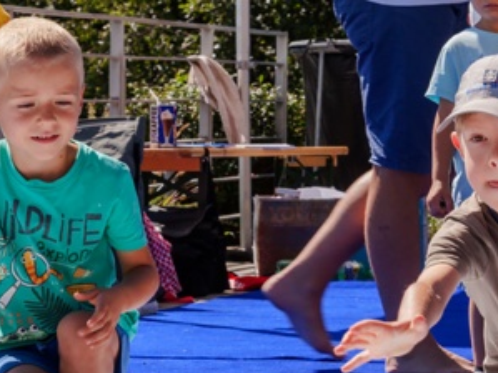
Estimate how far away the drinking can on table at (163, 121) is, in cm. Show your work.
Edge pixels: (164, 102), (162, 146)
Actual size ≈ 23.6 cm
Size in pixels = √((164 - 162)² + (146 - 102)²) = 44 px
Focal length ≈ 1700 px
Distance = focal length × actual size / size in pixels = 1700 × 23.6 / 44 = 911.8 cm
